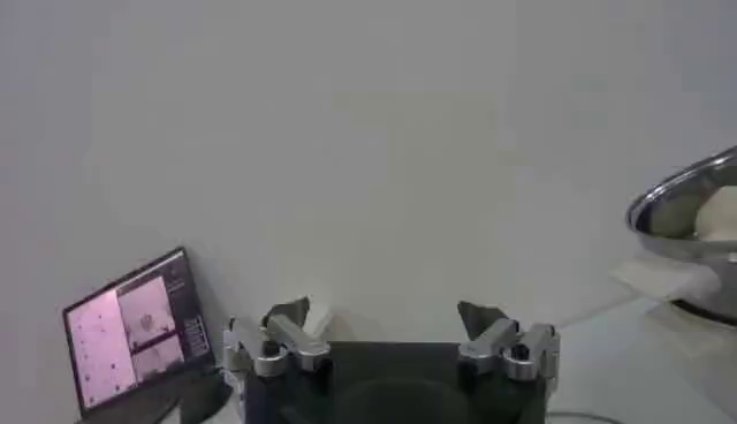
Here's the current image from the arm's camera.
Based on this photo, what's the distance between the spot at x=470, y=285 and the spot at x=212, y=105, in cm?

About 60.6 centimeters.

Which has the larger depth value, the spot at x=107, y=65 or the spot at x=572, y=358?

The spot at x=107, y=65.

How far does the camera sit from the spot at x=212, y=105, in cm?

About 74.9 centimeters.

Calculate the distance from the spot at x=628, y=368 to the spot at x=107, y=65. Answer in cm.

About 106.7 centimeters.

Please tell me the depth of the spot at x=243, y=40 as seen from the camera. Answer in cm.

About 71.6 centimeters.

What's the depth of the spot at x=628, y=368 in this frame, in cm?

About 50.8 centimeters.

